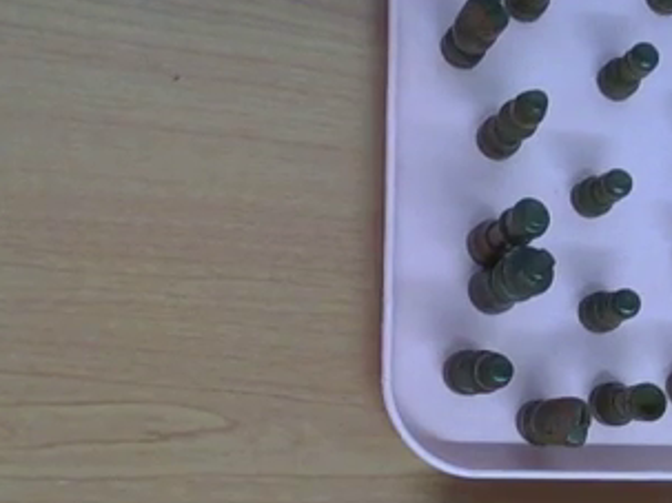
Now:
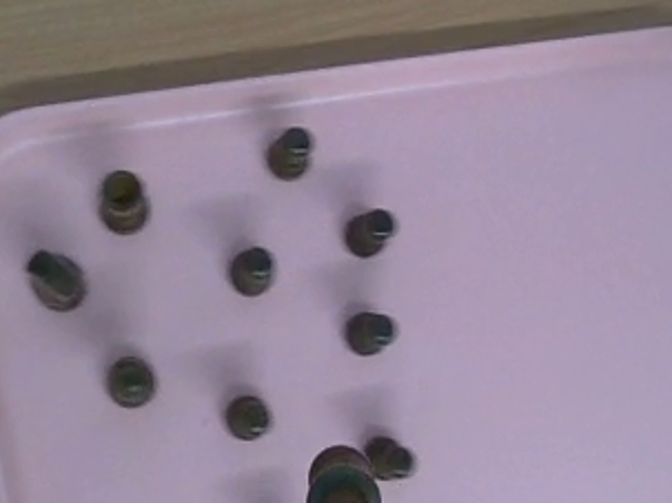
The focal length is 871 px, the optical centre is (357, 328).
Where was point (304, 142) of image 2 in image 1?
out of view
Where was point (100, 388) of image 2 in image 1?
[474, 139]
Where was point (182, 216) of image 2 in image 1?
[571, 18]
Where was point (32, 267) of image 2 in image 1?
out of view
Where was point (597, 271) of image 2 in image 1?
out of view
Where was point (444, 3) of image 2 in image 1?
out of view
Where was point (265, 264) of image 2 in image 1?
[651, 57]
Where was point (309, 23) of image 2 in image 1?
out of view
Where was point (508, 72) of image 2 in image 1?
out of view
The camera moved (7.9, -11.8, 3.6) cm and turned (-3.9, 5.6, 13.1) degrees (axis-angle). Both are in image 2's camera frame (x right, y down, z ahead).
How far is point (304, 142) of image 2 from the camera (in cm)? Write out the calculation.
Match in image 1: out of view, so can't triangulate
Depth by eye ≈ 28.7 cm
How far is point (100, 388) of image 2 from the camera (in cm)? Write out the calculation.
Match in image 1: (474, 139)
Lens distortion: small
Without the rotation = (474, 139) rotated by (3.9, -5.6, -13.1) degrees = (337, 65)
Shift in y = 65 − 388 = -323 px
Pixels from centre = 65 − 328 = -263 px
Depth = (focal length × move down − pixels from centre × move ahead) ÷ shift = (871 × (-11.8) − (-263) × 3.6) ÷ (-323) = (-10277.8 − (-946.8)) ÷ (-323) = -9331 ÷ (-323) = 28.9 cm
